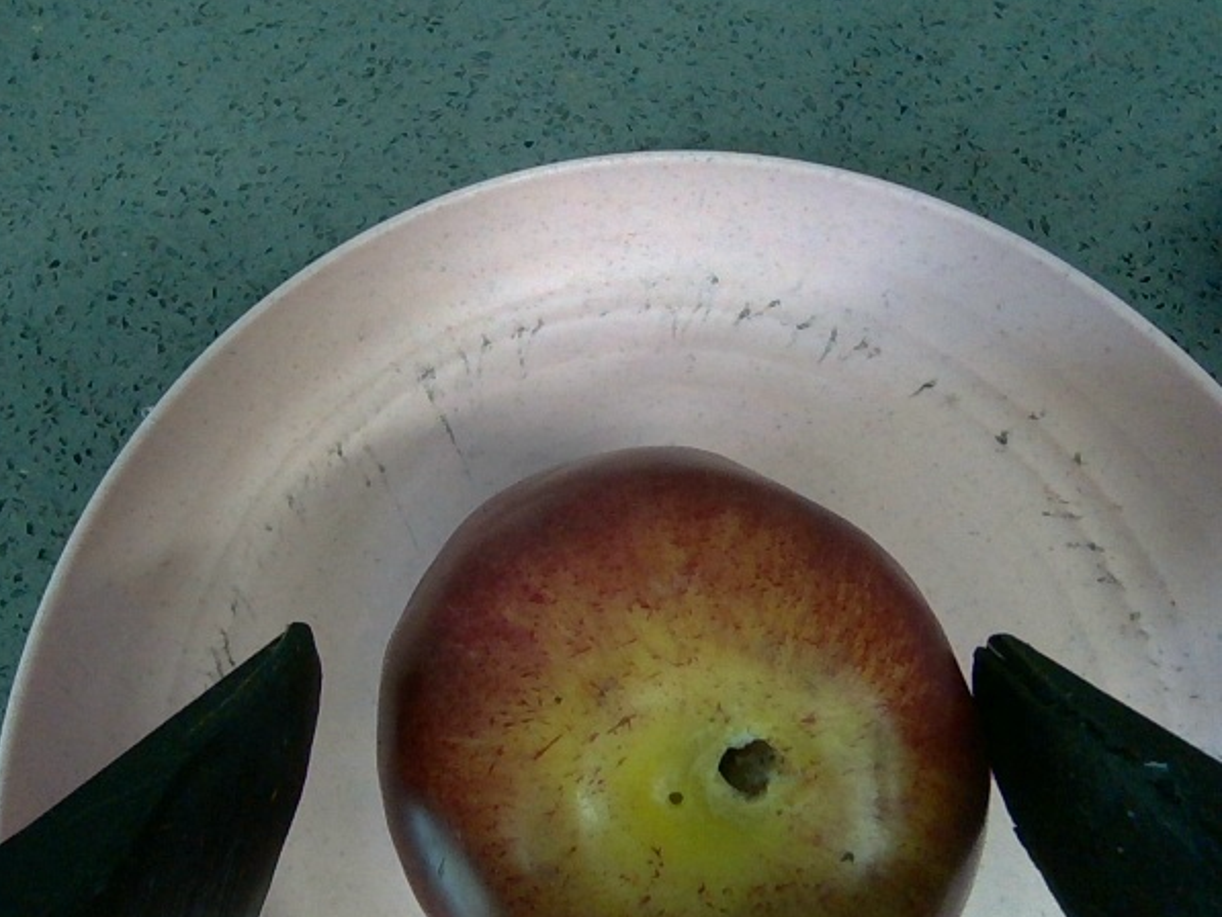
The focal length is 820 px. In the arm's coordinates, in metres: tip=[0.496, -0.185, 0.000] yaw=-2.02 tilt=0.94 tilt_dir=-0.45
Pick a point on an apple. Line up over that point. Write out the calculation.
Apple: pixel (682, 741)
Spot straight below the gripper: (637, 660)
Offset right in the image ≈ 0.003 m
Offset up in the image ≈ -0.012 m
Image right, in the arm's axes = (cos(yaw), sin(yaw)) = (cos(-2.02), sin(-2.02)) = (-0.434, -0.901)
Image up, in the arm's axes = (-sin(yaw), cos(yaw)) = (0.901, -0.434)
Move = offset right * image right + offset up * image up = 0.003 * (-0.434, -0.901) + (-0.012) * (0.901, -0.434) = (-0.012, 0.003) m
Target = tip + move = (0.496, -0.185) + (-0.012, 0.003) = (0.484, -0.182) m
Distance to move = sqrt((-0.012)^2 + 0.003^2) = 0.012 m
Lined up to begin with (within 0.02 m)? 0.012 < 0.02, so yes
